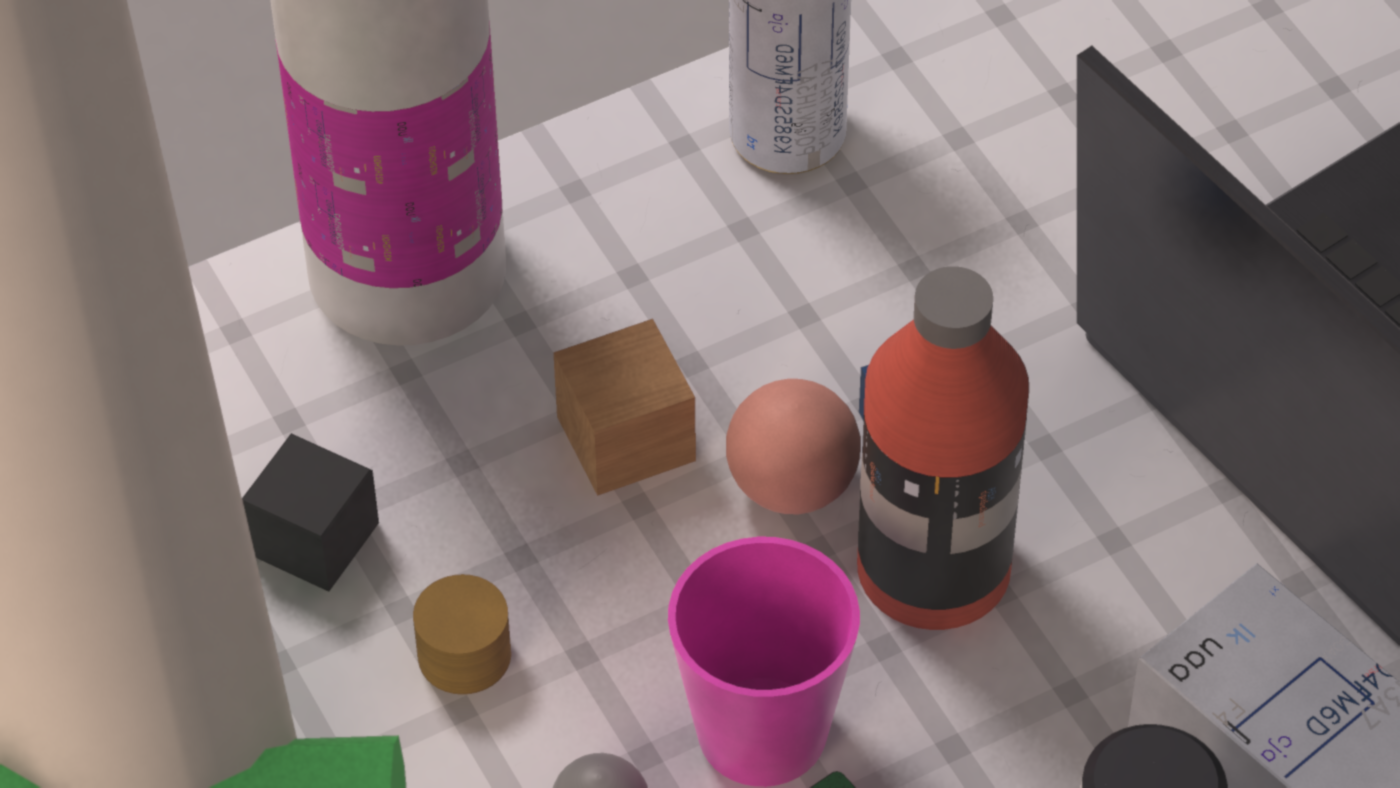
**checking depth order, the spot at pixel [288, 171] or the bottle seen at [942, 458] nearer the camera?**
The bottle seen at [942, 458].

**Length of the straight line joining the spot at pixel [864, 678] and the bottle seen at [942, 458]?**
About 0.13 m.

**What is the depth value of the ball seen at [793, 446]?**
About 1.63 m.

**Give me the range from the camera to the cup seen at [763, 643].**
About 1.60 m.

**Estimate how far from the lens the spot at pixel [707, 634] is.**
About 1.58 m.

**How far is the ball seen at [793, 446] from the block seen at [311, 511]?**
About 0.20 m.

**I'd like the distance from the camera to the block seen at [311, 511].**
About 1.62 m.

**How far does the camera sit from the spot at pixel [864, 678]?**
About 1.62 m.

